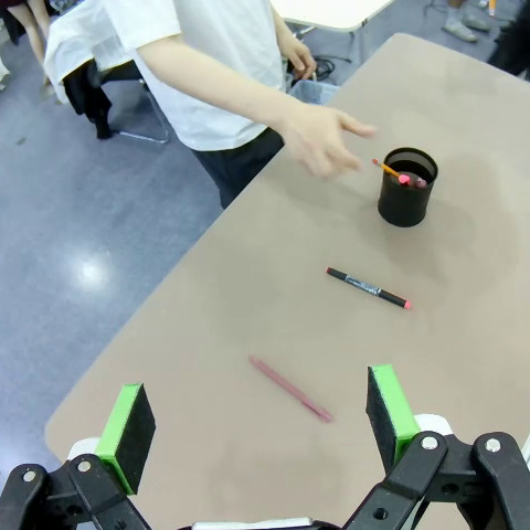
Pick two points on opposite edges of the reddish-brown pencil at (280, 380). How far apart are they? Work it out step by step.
Real size ~ 14.5 cm
Edges: (250, 356), (331, 421)
Apparent size = sqrt((331 - 250)**2 + (421 - 356)**2) = 104 px
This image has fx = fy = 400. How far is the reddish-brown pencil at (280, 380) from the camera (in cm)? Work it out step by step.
Distance from the camera = focal length * real size / apparent size = 400 * 14.5 / 104 = 55.8 cm
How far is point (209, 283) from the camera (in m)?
0.625
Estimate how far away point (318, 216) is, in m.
0.649
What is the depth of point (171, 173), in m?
2.037
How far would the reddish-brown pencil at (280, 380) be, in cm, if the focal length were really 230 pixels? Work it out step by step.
Distance from the camera = focal length * real size / apparent size = 230 * 14.5 / 104 = 32.1 cm
